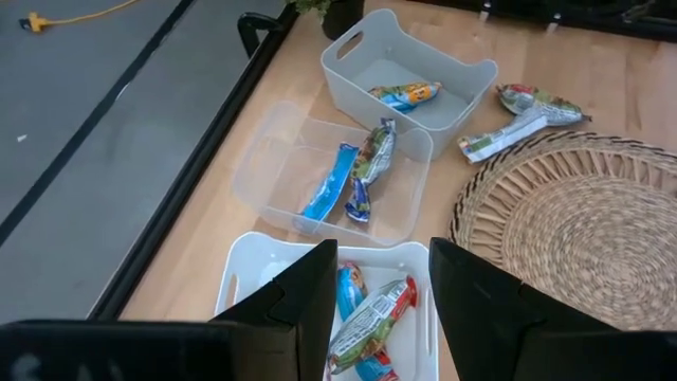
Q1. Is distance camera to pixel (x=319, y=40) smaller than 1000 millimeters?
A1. Yep.

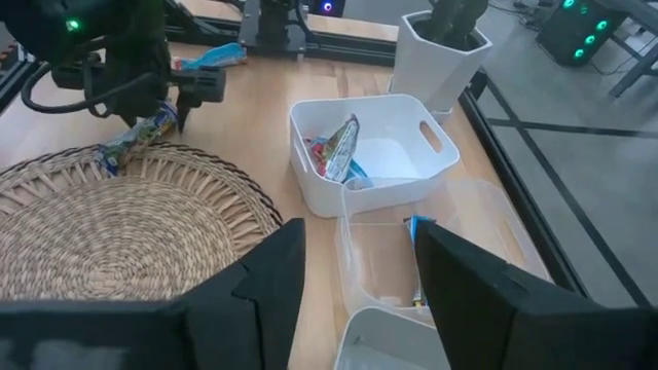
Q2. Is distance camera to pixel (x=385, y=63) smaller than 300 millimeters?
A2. Nope.

